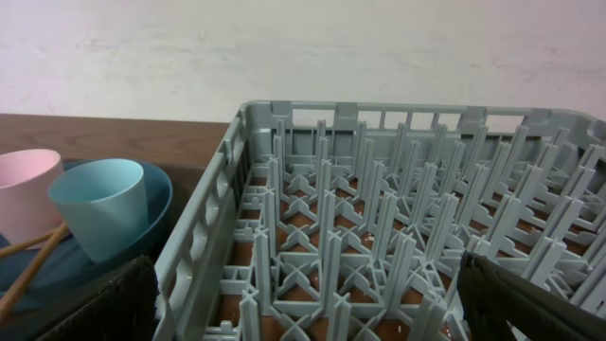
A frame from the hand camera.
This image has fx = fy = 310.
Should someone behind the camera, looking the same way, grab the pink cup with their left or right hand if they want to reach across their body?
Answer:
right
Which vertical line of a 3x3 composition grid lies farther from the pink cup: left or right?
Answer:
right
